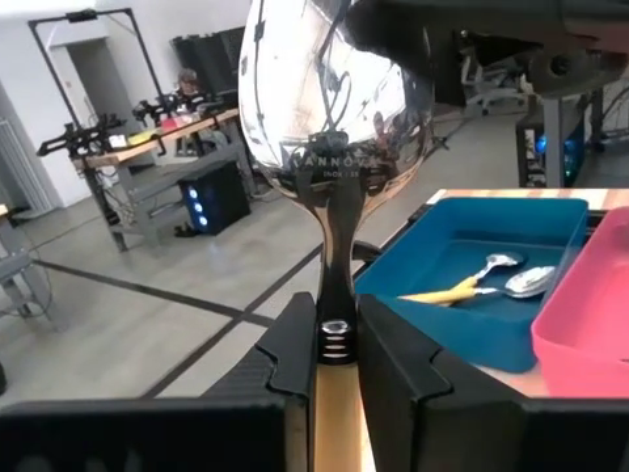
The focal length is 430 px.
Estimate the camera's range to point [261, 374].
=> 6.5 cm
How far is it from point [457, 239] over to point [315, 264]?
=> 192.1 cm
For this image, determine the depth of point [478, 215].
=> 59.8 cm
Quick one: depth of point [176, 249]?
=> 334.5 cm
